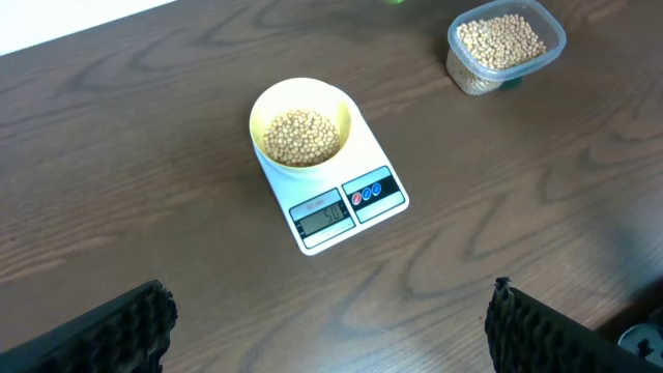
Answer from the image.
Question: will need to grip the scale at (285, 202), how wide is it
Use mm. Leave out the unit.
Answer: 151

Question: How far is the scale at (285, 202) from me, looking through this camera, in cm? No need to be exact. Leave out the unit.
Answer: 41

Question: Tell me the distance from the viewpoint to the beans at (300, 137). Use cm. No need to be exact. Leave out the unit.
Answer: 42

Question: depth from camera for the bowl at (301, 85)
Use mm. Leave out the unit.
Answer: 407

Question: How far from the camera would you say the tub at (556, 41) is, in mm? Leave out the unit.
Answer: 472

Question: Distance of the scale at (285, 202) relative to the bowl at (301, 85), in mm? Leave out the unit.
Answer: 144

